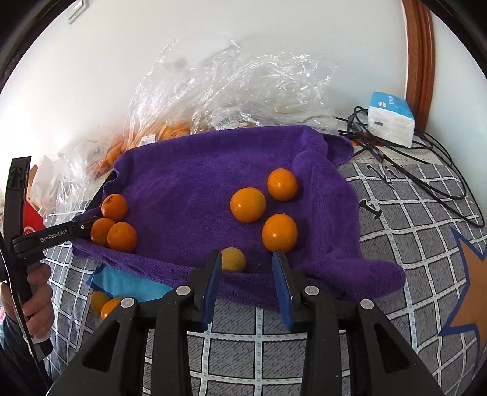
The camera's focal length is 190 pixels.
Q1. From what you can see, is the orange oval fruit @ (247, 202) too wide to fit between fingers opened to 1.7 centimetres? Answer yes or no.
A1. Yes

Q2. Going from the orange oval fruit @ (247, 202) to the purple towel @ (178, 186), what are the camera-frame left/right, up/down and forward/back distances? Report lengths in centimeters. Roughly is fine.
A2. 9 centimetres to the left, 2 centimetres up and 7 centimetres forward

